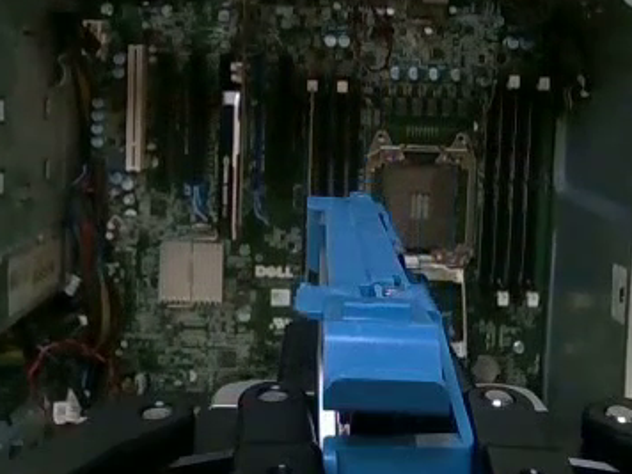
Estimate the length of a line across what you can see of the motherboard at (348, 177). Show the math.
Actual span ≈ 31.4 cm
Edges: (100, 180), (549, 175)
Apparent span = √((549 - 100)² + (180 - 175)²) = 449 px
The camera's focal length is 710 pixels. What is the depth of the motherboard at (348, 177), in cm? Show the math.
Depth = focal length · actual span / apparent span = 710 · 31.4 / 449 = 49.7 cm
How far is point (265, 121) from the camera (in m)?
0.491
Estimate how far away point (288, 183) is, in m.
0.493
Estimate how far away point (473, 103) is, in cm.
49.1
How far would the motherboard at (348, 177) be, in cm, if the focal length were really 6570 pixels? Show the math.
Depth = focal length · actual span / apparent span = 6570 · 31.4 / 449 = 459.5 cm
